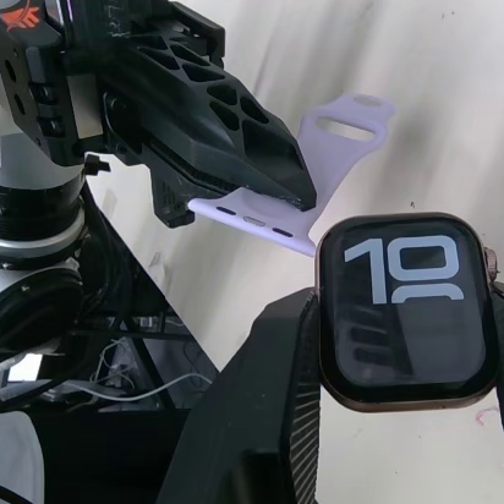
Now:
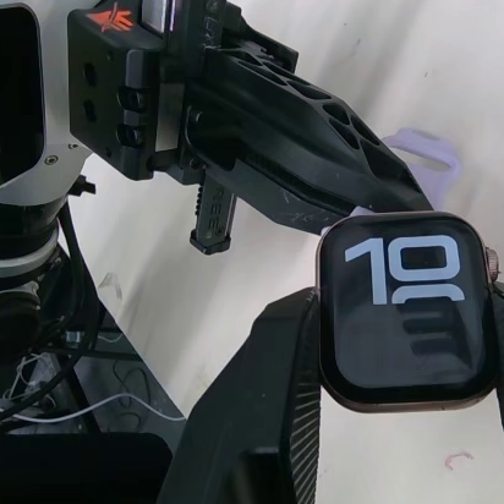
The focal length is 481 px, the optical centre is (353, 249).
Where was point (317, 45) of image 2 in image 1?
[318, 10]
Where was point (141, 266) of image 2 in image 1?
[175, 242]
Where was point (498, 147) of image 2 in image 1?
[484, 88]
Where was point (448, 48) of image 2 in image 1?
out of view
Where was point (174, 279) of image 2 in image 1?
[202, 252]
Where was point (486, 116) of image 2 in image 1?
[472, 58]
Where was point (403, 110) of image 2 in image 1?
[395, 63]
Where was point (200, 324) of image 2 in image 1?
[224, 292]
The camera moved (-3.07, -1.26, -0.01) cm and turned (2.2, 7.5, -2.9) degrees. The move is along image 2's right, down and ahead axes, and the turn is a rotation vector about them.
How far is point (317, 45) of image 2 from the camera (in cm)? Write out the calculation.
In image 1: (318, 10)
Lens distortion: small
Without the rotation = (318, 10) rotated by (-2.2, -7.5, 2.9) degrees = (267, 26)
Shift in x = 267 - 317 = -50 px
Pixels from centre = 267 - 353 = -86 px
Depth = (focal length · move right - pixels from centre · move ahead) / shift = (481 · (-3.07) - (-86) · (-0.01)) / (-50) = (-1476.67 - 0.86) / (-50) = -1477.53 / (-50) = 29.6 cm
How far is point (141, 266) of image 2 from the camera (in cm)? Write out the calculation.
In image 1: (175, 242)
Lens distortion: small
Without the rotation = (175, 242) rotated by (-2.2, -7.5, 2.9) degrees = (100, 249)
Shift in x = 100 - 141 = -41 px
Pixels from centre = 100 - 353 = -253 px
Depth = (focal length · move right - pixels from centre · move ahead) / shift = (481 · (-3.07) - (-253) · (-0.01)) / (-41) = (-1476.67 - 2.53) / (-41) = -1479.2 / (-41) = 36.1 cm
